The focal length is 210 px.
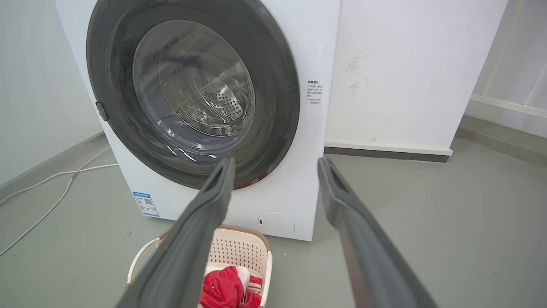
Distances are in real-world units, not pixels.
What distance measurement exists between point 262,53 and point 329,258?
0.611 m

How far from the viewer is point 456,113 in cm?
92.6

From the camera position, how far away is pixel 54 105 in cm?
103.1

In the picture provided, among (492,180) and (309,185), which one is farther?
(492,180)

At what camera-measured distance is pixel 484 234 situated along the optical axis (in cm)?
69.0

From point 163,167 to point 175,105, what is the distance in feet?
0.557

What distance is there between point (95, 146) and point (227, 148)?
120.8cm

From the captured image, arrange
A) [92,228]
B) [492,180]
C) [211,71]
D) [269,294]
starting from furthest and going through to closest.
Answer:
[492,180] → [92,228] → [269,294] → [211,71]

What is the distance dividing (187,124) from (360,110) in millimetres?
791

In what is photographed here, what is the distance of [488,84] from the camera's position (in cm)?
110.2

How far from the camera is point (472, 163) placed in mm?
1043

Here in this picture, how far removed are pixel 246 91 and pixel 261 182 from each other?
0.241 metres

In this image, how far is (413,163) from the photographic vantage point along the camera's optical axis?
3.478ft

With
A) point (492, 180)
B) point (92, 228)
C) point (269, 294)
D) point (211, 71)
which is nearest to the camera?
point (211, 71)

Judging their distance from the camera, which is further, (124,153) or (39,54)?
(39,54)

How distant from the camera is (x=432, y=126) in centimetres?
97.2

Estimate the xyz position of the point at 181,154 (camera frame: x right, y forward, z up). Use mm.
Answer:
(-241, 568, -6)

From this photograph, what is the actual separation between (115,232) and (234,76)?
72.0 centimetres

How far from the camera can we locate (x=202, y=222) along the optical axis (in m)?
0.079

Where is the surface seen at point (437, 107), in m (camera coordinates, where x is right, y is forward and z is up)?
(0.756, 0.928, 0.204)

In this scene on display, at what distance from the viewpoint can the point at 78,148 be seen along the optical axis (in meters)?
1.178

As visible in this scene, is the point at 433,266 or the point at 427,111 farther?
the point at 427,111

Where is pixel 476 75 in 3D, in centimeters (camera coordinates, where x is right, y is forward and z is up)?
(86.0, 83.6, 32.2)
